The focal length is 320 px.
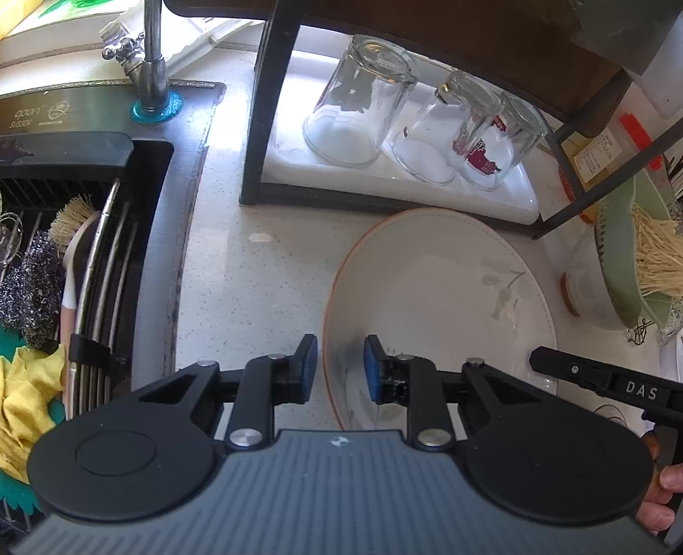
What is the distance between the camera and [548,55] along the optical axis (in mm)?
170

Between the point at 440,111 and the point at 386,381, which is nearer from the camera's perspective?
the point at 386,381

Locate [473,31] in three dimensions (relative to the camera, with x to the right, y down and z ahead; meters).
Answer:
(0.092, -0.164, 0.163)

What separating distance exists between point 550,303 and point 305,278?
243mm

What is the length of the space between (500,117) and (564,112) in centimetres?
8.3

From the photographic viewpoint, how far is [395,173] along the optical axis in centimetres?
23.9

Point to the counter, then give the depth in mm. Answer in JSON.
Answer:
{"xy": [239, 273], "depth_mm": 179}

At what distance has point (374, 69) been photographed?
0.571ft

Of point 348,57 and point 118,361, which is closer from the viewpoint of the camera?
point 348,57

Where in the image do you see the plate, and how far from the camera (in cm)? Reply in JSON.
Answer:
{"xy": [440, 299], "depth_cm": 21.0}

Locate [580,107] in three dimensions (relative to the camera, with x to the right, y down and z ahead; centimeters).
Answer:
(23.0, -15.5, 21.4)

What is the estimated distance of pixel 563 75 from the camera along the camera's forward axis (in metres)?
0.186

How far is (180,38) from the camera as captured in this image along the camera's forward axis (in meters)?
0.188

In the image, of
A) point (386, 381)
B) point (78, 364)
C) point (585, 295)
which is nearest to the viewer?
point (386, 381)

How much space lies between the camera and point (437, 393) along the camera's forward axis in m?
0.078

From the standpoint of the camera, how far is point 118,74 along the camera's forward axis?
0.638 ft

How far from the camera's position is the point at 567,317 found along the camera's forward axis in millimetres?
272

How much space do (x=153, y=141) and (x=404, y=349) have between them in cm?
22.3

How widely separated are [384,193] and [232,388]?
0.169m
